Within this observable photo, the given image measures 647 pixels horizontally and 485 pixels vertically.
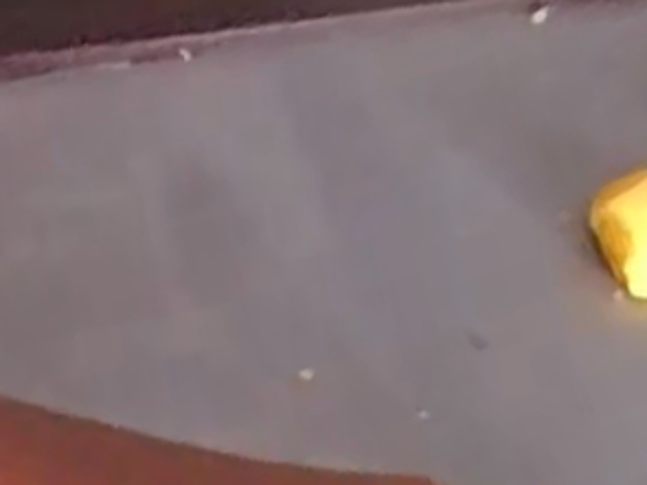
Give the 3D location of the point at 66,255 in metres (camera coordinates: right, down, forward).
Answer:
(-0.073, 0.004, 0.440)

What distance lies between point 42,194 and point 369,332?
104 mm

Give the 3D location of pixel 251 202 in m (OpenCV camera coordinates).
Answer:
(-0.022, -0.012, 0.465)

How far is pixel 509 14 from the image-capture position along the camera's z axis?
1.738 feet

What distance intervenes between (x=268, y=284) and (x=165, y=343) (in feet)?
0.121

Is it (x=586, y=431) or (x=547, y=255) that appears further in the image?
(x=547, y=255)

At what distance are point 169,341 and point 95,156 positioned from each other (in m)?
0.071

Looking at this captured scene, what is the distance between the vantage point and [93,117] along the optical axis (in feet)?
1.578

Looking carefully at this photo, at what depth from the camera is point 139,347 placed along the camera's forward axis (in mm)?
424

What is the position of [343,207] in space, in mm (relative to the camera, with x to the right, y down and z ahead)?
(6, -11, 468)

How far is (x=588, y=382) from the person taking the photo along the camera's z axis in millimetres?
436

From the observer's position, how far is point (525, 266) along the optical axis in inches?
18.20

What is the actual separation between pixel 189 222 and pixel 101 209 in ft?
0.086

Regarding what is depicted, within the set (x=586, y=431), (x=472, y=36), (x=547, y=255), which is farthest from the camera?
(x=472, y=36)

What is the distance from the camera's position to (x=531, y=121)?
502 mm

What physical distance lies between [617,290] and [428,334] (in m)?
0.060

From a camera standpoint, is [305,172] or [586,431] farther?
[305,172]

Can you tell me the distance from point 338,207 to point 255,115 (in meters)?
0.040

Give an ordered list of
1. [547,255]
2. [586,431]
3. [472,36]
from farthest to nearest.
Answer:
[472,36] > [547,255] > [586,431]

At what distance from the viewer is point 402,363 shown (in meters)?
0.433

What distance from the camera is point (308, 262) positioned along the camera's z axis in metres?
0.456

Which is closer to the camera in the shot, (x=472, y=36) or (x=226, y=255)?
(x=226, y=255)

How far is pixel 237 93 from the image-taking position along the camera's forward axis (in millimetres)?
489
